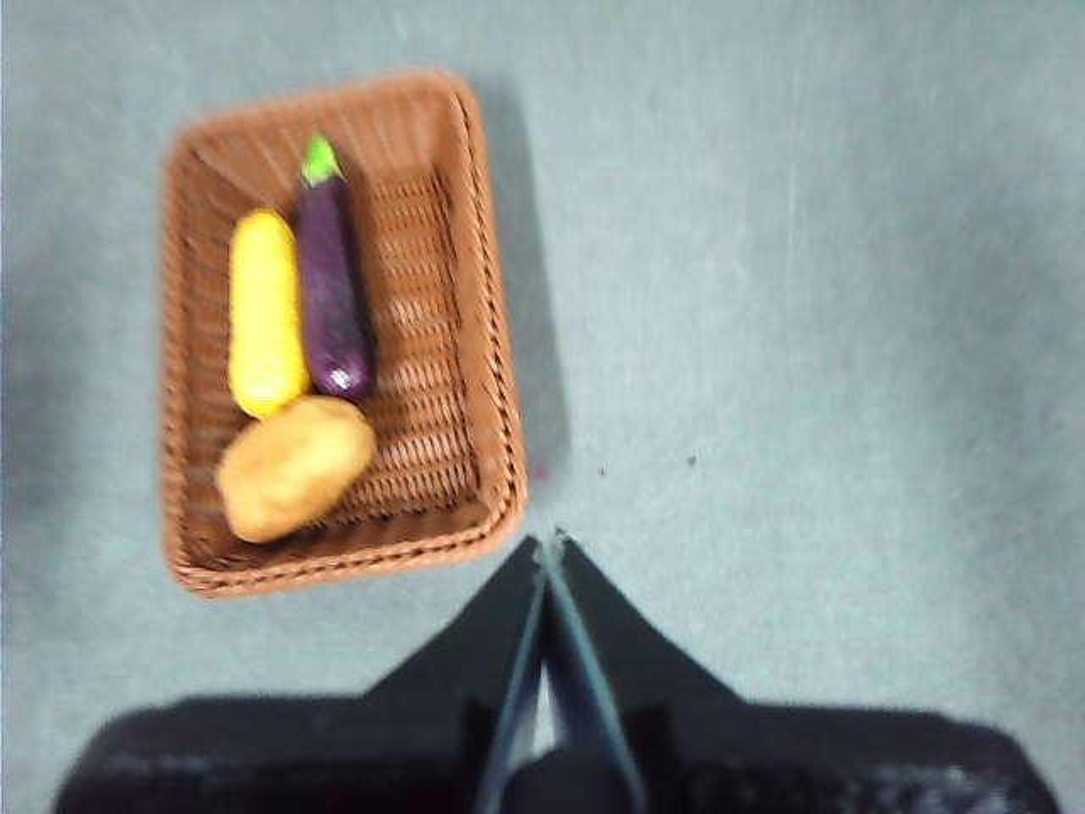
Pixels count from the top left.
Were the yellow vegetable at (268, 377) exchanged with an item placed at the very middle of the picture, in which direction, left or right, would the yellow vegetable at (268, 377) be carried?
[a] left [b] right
[b]
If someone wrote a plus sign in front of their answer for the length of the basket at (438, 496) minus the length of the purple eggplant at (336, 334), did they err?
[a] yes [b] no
[b]
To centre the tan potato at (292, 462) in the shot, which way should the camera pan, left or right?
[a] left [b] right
[a]
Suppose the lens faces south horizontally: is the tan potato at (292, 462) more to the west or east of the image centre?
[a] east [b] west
[a]
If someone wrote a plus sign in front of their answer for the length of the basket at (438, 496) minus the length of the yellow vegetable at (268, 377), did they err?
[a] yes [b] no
[b]
